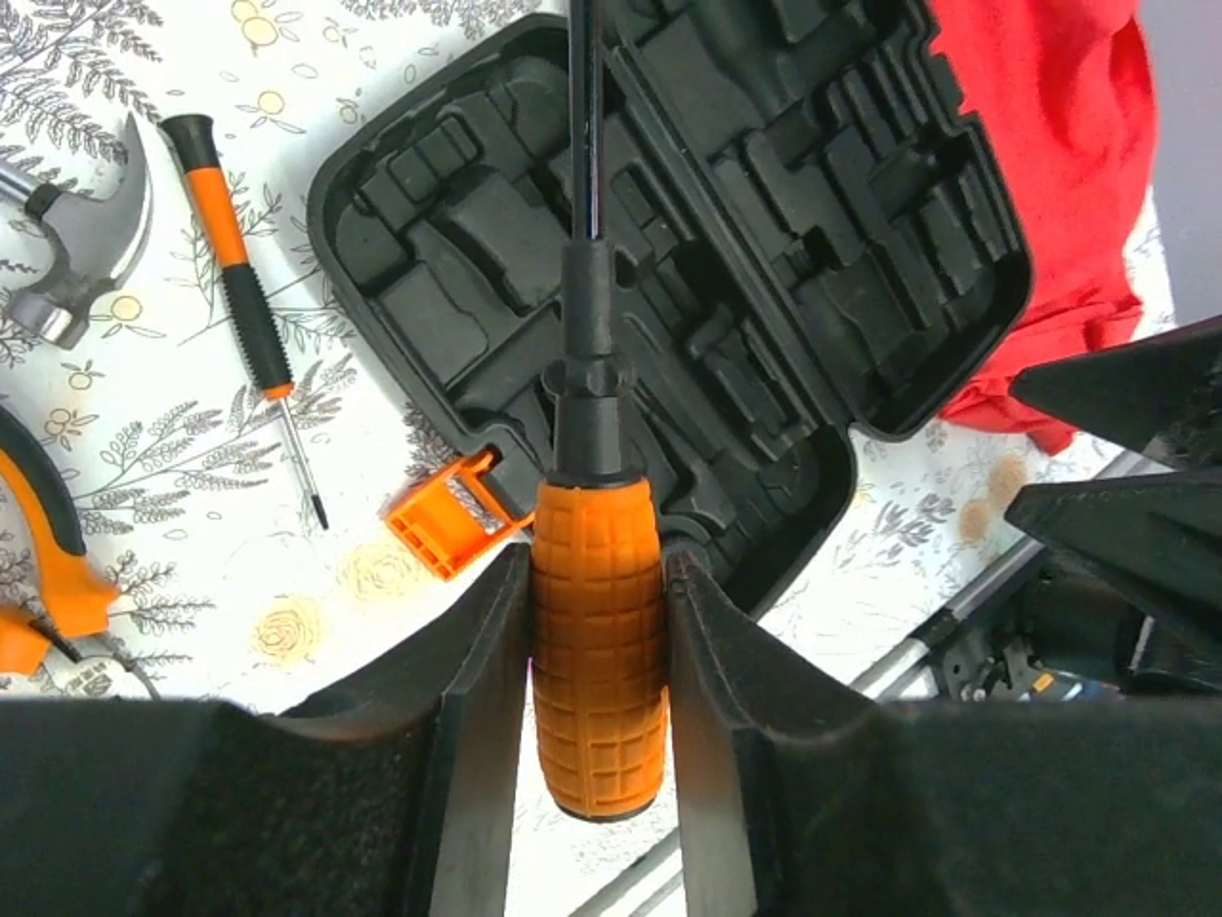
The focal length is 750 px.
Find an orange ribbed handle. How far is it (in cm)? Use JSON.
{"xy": [600, 621], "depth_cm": 12.6}
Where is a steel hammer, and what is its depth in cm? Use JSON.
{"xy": [96, 237], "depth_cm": 22.6}
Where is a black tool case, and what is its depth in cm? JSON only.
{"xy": [825, 262], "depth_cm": 36.1}
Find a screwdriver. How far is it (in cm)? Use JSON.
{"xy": [188, 132], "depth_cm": 23.9}
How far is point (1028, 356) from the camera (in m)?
0.429
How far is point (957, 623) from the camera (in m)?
0.449
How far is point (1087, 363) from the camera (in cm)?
27.8
